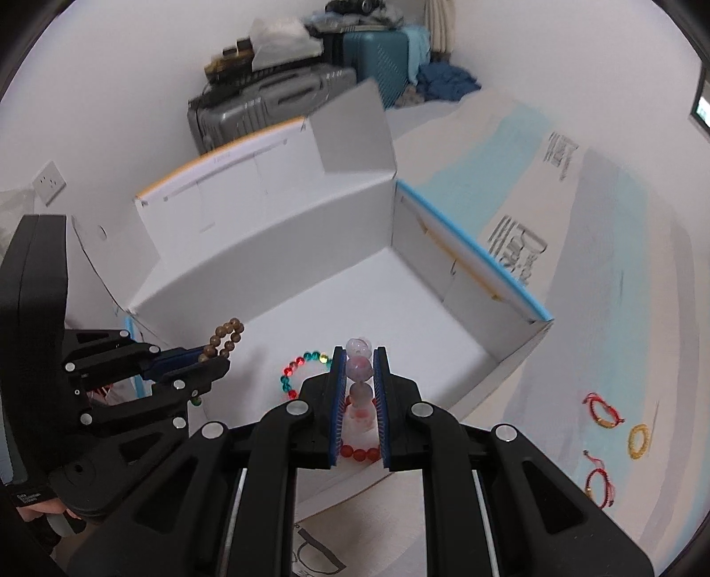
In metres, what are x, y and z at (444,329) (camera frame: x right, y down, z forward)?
(0.100, 0.048, 0.322)

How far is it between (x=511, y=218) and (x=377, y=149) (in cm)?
30.8

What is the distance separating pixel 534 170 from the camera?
55.9 centimetres

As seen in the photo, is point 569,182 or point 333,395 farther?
point 569,182

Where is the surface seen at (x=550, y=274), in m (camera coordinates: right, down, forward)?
(0.316, -0.025, 0.383)

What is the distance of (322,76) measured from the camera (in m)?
0.555

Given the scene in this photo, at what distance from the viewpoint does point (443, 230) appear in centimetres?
26.8

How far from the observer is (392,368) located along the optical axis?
0.975 ft

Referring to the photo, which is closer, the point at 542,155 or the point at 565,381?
the point at 565,381

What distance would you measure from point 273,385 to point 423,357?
0.174 meters

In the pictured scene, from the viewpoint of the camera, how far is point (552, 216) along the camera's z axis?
18.41 inches

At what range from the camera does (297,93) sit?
1.782 feet

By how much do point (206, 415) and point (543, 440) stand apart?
0.409 metres

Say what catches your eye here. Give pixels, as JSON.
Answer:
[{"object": "yellow bead bracelet", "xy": [638, 439]}, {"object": "pale pink bead bracelet", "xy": [358, 369]}, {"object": "brown bracelet", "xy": [224, 340]}]

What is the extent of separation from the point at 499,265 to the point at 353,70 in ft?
2.367

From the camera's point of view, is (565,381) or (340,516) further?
(565,381)

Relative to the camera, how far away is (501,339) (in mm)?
268

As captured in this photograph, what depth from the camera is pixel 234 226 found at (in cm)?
41.5
